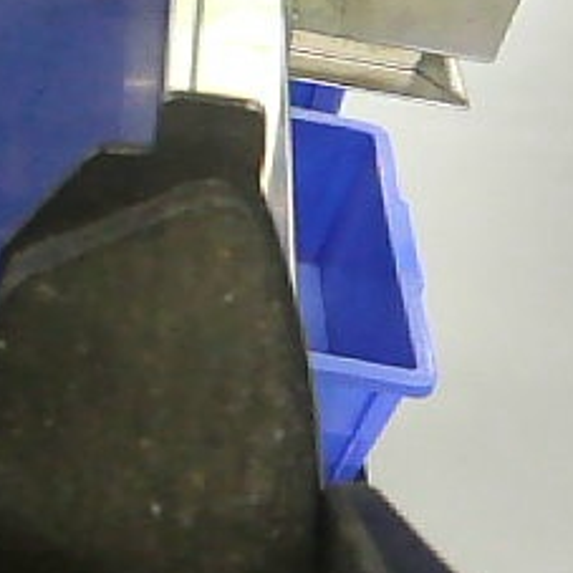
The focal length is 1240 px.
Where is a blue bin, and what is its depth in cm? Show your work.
Pixel: (359, 276)
Endpoints: (337, 118), (381, 431)
Size in pixels = √((381 − 337)² + (431 − 118)²) = 316 px
Real size ≈ 31.2 cm
Depth = focal length × real size ÷ size in pixels = 1240 × 31.2 ÷ 316 = 122.4 cm
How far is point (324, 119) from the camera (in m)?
1.233
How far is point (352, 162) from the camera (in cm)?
124.9
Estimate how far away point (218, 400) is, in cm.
11.2
